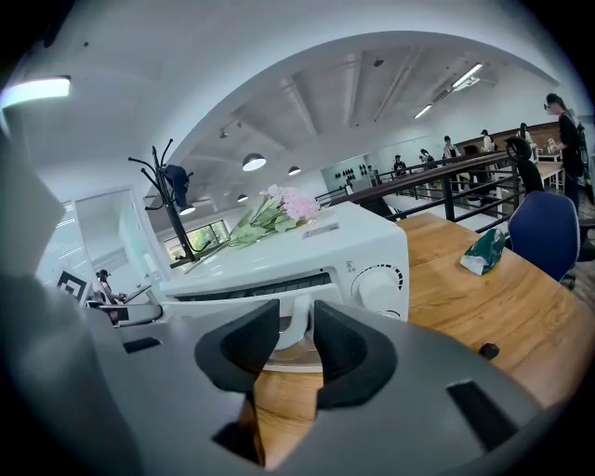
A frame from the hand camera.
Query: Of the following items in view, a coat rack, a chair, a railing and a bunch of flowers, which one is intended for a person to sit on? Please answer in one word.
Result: Chair
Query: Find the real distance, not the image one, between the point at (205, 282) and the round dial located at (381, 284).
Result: approximately 0.205 meters
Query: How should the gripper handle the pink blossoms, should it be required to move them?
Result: Gently, by the stems.
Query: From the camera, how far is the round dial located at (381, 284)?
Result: approximately 0.109 meters
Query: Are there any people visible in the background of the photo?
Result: Yes, several people.
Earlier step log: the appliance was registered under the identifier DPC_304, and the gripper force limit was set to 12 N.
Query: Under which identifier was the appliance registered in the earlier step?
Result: The appliance was registered under the identifier DPC_304.
